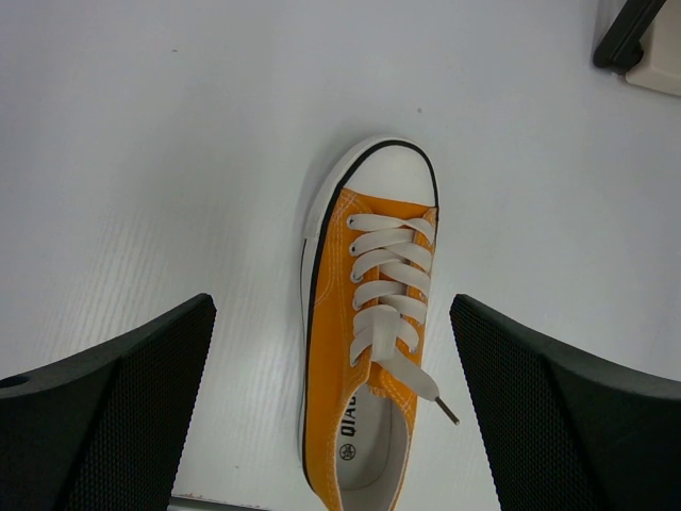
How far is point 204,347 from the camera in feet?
0.47

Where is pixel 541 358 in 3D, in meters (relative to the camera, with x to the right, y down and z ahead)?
(0.043, 0.022, 0.090)

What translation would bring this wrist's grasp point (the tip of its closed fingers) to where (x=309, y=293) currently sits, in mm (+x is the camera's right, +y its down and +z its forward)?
(-18, 5, 127)

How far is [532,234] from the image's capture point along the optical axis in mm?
333

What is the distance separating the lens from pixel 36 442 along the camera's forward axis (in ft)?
0.21

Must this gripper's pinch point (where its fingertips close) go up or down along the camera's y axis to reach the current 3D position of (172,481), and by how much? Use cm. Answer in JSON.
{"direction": "down", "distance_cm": 4.6}

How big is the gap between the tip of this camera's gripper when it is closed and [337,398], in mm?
116

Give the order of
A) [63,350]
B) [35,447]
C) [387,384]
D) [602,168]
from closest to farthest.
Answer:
1. [35,447]
2. [387,384]
3. [63,350]
4. [602,168]

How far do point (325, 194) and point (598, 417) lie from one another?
8.85 inches

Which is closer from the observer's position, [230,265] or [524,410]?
[524,410]

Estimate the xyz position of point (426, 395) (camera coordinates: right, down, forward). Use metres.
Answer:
(0.042, 0.069, 0.209)

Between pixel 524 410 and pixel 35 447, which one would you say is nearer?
pixel 35 447

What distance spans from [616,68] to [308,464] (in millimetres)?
381

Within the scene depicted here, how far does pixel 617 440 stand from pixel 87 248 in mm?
289

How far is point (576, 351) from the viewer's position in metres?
0.10

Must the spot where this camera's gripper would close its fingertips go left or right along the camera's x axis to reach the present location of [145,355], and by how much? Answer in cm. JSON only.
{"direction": "left", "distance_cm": 4.4}

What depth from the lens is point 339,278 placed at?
0.26 meters

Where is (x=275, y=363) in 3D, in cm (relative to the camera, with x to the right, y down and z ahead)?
(-4.6, 7.4, 29.2)

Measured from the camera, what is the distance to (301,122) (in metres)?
0.29

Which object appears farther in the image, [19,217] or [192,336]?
[19,217]

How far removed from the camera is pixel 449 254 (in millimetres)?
318

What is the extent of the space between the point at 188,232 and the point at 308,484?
0.20m

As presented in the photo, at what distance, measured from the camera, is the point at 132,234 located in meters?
0.27

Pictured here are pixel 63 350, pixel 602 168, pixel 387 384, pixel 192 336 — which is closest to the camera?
pixel 192 336

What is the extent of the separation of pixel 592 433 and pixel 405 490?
0.28 m

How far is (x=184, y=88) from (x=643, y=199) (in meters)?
0.38

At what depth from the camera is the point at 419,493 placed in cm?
31.7
